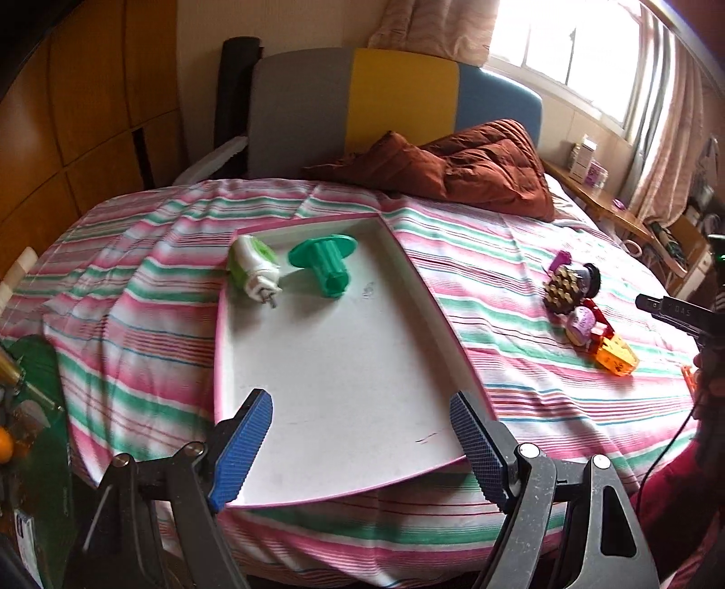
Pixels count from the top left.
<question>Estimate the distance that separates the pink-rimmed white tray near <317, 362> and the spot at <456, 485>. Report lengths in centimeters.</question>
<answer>Roughly 15.0 cm.</answer>
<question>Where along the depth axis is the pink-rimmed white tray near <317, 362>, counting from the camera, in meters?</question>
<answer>Roughly 0.230 m.</answer>
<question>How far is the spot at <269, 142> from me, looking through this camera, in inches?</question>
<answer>Roughly 33.6 in.</answer>
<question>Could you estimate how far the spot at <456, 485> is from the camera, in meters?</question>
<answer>Roughly 0.169 m.</answer>
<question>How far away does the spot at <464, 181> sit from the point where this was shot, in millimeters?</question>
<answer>Roughly 439 mm.</answer>
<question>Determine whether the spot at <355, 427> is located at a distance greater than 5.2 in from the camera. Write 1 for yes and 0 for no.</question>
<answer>1</answer>
